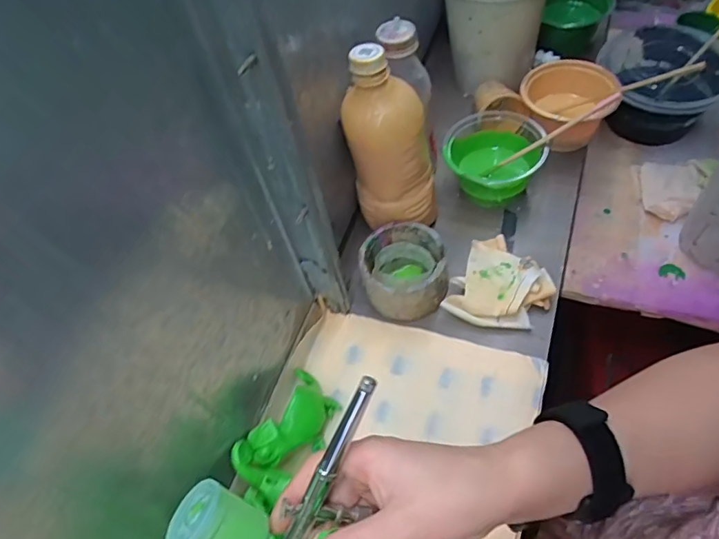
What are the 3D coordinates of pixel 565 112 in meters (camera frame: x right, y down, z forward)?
(0.264, -0.201, 0.637)

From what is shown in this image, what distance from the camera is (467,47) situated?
67.6cm

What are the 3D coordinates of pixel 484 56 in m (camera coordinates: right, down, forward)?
(0.167, -0.283, 0.673)

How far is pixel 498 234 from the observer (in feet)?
1.830

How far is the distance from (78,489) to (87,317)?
0.446ft

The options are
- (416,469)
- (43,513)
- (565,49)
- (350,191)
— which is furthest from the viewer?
(565,49)

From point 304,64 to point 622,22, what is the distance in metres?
0.696

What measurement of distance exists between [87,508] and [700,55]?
86.8 centimetres

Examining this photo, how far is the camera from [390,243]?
549 millimetres

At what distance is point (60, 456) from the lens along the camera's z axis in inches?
16.96

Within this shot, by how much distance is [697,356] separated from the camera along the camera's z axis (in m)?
0.315

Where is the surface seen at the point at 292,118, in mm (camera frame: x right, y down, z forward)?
(-43, -100, 345)

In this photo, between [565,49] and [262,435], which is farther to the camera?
[565,49]

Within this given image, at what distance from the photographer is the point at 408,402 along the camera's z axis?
0.489m

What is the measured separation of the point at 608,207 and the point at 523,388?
30.9 centimetres

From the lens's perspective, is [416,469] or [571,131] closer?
[416,469]

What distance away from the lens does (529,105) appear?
611 mm

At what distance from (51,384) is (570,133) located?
22.68 inches

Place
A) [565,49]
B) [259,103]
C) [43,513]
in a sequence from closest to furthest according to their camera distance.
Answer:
1. [259,103]
2. [43,513]
3. [565,49]

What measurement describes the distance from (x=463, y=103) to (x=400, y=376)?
16.73 inches

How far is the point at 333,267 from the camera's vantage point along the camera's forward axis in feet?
1.583

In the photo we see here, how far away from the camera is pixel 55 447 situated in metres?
0.430

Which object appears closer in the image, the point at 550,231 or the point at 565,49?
the point at 550,231
